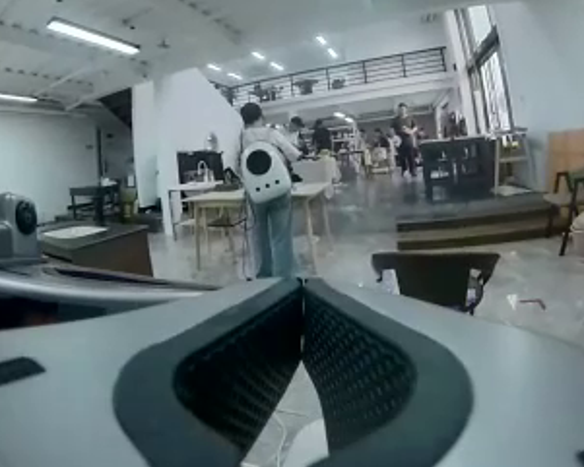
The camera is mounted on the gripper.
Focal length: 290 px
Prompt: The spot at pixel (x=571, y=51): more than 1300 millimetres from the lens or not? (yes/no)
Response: Yes

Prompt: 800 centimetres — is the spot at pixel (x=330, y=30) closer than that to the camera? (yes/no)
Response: Yes

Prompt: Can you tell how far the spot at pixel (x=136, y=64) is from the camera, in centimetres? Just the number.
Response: 390.8

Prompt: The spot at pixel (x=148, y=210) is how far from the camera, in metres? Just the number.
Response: 5.047

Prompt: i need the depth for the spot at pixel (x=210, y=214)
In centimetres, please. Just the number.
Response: 350.1

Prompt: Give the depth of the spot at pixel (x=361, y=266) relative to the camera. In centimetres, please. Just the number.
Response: 282.1

